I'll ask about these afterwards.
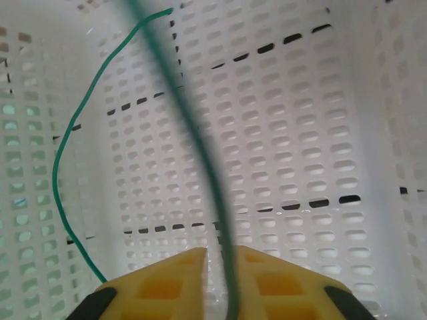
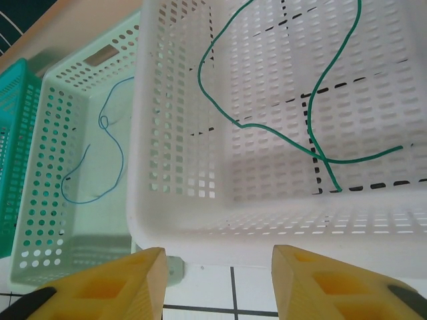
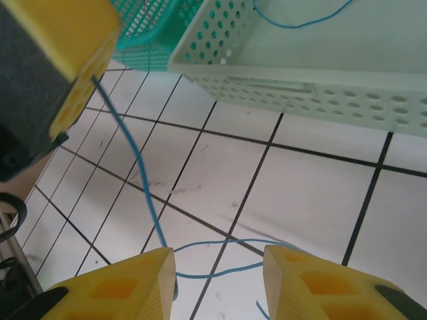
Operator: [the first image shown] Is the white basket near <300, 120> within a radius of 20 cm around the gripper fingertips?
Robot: Yep.
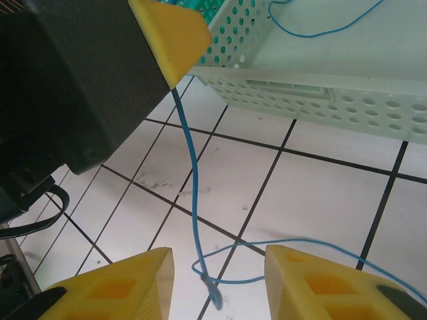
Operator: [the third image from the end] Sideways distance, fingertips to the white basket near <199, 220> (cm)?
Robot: Left 1.5 cm.
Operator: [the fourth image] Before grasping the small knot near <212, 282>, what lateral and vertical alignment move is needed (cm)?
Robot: Left 0.4 cm / down 13.4 cm.
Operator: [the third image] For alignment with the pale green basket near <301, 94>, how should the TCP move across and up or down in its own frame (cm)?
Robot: Right 6.7 cm / up 2.8 cm.
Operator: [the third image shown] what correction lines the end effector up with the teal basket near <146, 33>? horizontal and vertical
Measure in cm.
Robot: Left 7.6 cm / up 7.1 cm.
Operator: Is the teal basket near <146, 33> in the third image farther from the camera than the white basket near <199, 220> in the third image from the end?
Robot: Yep.
